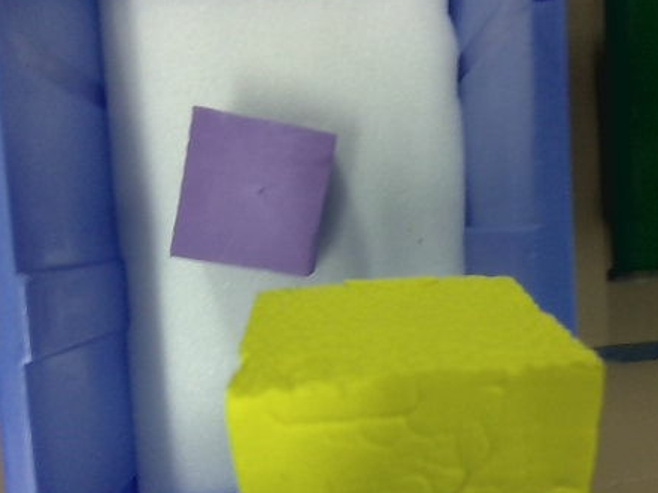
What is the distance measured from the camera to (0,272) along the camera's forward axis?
0.784 ft

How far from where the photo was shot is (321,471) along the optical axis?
0.113 metres

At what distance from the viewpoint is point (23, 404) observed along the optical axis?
0.240 m

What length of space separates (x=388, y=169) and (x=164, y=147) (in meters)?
0.110

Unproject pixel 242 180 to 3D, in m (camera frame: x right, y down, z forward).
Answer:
(-0.035, -0.027, 0.281)

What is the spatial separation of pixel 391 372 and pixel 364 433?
0.011 metres

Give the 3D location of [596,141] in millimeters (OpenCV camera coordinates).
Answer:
(144, -57, 369)

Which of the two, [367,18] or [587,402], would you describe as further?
[367,18]

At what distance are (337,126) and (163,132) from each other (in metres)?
0.085

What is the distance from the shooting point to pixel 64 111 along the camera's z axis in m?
0.294

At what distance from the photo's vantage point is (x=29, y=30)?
26.6 cm

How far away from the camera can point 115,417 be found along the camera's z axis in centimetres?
32.1

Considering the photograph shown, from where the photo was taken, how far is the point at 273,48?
1.122 feet

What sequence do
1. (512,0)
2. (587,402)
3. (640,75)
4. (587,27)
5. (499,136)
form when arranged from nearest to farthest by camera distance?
(587,402)
(512,0)
(499,136)
(640,75)
(587,27)

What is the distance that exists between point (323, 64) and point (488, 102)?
0.090m

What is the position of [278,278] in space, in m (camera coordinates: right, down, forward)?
(-0.025, 0.016, 0.343)

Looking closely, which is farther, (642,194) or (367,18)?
(367,18)

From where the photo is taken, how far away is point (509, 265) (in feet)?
0.882

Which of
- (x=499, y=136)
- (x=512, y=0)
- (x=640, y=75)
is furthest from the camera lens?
(x=640, y=75)

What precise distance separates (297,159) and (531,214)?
96 mm

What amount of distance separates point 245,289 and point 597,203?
0.194 meters

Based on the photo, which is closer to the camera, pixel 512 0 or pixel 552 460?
pixel 552 460

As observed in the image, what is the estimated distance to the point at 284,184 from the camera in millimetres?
281
